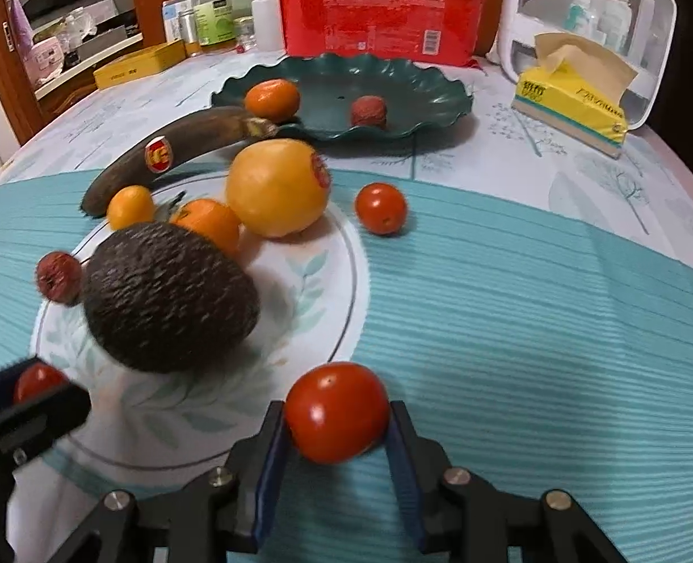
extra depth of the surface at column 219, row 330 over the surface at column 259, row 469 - 3.7 cm
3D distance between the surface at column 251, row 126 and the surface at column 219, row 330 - 14.3 cm
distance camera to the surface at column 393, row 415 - 10.7 cm
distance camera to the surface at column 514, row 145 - 27.2 cm
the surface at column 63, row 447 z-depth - 10.7 cm
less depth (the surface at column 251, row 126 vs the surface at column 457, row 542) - The surface at column 457, row 542
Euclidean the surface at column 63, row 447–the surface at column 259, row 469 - 11.5 cm
